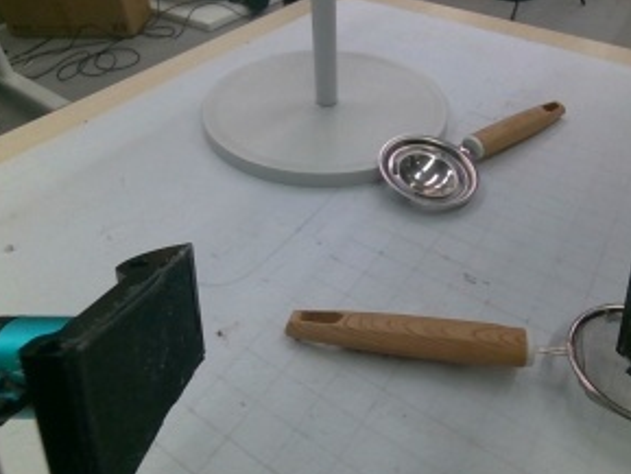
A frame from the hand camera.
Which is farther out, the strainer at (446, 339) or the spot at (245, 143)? spot at (245, 143)
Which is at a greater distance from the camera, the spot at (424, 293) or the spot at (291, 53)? spot at (291, 53)
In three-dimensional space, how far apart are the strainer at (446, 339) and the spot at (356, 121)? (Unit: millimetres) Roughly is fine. 221
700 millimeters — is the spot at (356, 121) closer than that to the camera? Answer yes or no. yes
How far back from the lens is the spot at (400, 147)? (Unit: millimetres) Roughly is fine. 348
